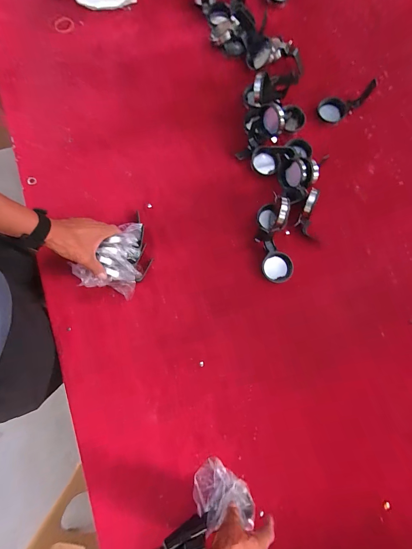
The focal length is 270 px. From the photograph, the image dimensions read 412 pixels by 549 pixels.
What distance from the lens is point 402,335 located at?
617 millimetres

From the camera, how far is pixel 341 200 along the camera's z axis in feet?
2.15

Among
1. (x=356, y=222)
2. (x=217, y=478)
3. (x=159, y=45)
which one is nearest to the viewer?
(x=217, y=478)

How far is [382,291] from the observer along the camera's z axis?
645 mm

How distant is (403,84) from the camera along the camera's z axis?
0.76m

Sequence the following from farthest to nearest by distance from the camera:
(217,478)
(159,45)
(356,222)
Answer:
(159,45) > (356,222) > (217,478)

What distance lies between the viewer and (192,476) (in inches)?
21.75

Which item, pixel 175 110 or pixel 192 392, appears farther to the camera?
pixel 175 110

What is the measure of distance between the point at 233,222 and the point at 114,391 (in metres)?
0.47

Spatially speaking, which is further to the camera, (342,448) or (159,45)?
(159,45)

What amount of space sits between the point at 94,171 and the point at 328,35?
2.579 feet

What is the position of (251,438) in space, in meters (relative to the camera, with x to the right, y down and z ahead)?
(0.101, 0.365, 0.578)

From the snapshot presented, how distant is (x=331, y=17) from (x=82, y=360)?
1192 millimetres

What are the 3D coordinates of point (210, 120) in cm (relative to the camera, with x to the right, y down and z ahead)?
(1.2, -39.5, 69.7)

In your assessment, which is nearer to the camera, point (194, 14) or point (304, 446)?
point (304, 446)

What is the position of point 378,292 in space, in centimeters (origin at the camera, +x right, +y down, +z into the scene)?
(41.6, 4.6, 64.6)

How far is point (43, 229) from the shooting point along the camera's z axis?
47.8 cm

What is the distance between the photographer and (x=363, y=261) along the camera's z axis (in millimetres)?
658

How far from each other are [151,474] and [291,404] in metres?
0.34

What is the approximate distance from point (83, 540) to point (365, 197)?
1.31 metres

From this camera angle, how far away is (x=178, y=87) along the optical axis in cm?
70.9

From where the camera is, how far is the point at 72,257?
0.49 m

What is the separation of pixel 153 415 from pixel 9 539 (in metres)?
1.24
